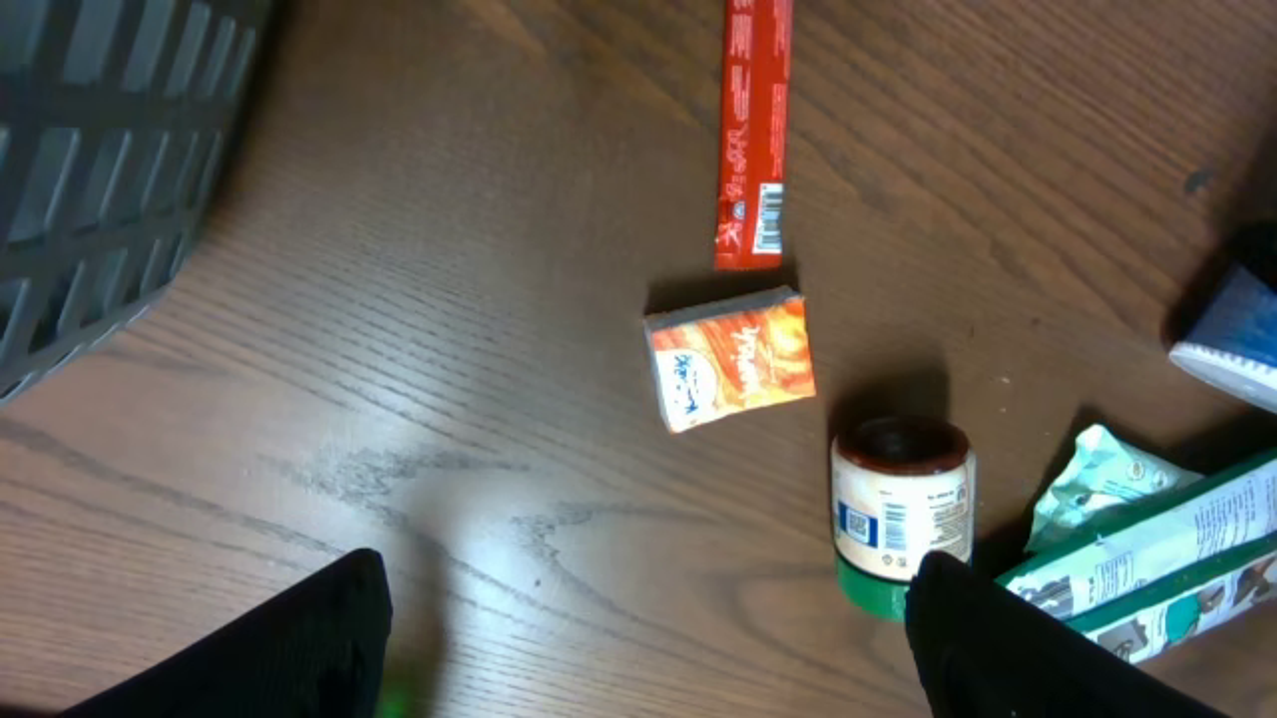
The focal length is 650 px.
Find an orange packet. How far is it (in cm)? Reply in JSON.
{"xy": [729, 348], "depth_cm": 29.3}
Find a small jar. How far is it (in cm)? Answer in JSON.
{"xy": [902, 459], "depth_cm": 30.3}
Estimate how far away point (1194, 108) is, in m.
0.334
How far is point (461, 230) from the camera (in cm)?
29.0
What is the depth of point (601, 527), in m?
0.344
